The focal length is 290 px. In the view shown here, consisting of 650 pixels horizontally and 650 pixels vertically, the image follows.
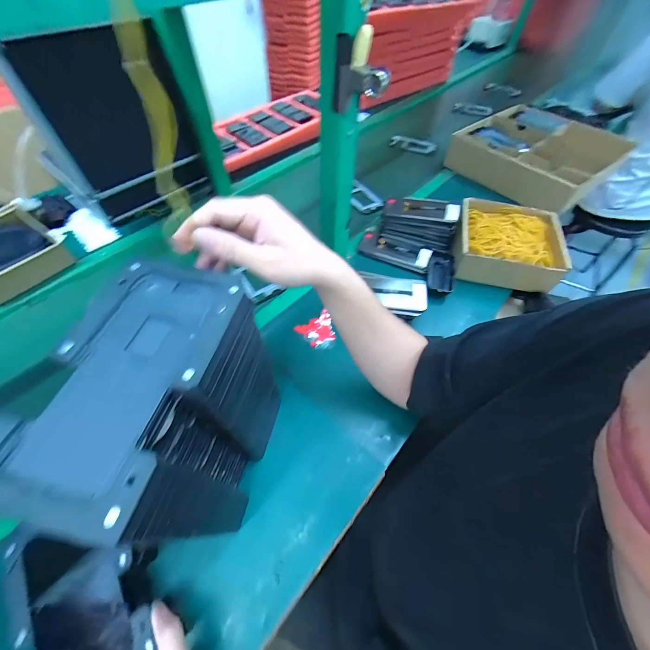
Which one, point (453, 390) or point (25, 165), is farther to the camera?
point (25, 165)

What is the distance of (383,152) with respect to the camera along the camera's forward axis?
1.00 meters

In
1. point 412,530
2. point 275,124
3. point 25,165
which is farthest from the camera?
point 275,124

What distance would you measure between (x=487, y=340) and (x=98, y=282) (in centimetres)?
75.0

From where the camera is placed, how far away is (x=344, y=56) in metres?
0.32

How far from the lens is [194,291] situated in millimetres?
240

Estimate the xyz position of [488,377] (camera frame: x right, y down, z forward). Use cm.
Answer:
(16.4, 5.3, 28.9)

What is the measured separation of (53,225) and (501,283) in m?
1.05

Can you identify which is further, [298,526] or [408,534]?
[298,526]

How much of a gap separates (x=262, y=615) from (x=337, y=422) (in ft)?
0.78

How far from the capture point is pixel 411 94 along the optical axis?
4.304 feet

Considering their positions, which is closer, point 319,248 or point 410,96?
point 319,248

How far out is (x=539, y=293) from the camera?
23.28 inches

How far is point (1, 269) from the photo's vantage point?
548 mm

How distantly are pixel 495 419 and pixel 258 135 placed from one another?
38.08 inches

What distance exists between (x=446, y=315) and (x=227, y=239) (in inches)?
18.30

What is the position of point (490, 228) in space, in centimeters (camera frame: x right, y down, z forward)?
(35.3, -20.6, 61.6)

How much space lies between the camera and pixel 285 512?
1.270 ft

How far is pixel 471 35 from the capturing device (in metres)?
1.66

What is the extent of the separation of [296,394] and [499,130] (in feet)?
3.15

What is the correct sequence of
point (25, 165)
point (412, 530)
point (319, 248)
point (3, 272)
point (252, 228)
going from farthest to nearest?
1. point (25, 165)
2. point (3, 272)
3. point (412, 530)
4. point (319, 248)
5. point (252, 228)

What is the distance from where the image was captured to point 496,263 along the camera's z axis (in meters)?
0.56

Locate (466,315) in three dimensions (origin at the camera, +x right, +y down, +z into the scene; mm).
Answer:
(283, -18, 575)
